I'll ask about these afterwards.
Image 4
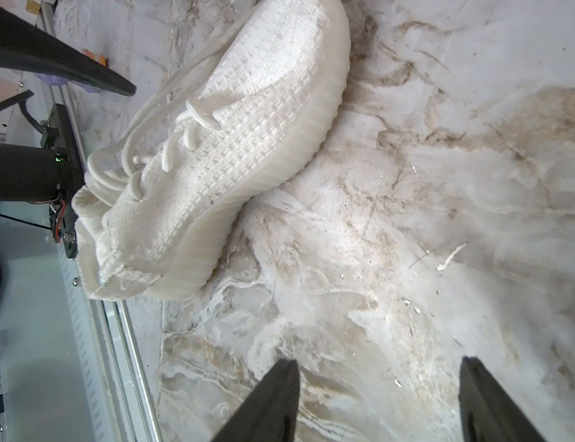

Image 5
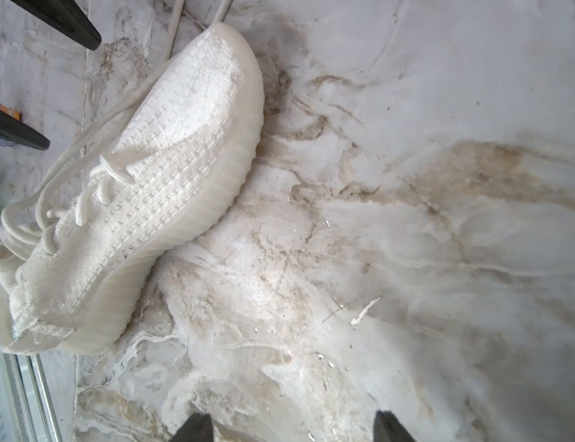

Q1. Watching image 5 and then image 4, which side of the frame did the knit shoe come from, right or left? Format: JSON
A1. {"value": "left"}

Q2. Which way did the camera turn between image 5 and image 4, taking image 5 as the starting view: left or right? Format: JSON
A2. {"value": "left"}

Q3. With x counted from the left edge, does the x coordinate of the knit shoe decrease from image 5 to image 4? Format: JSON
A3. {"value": "no"}

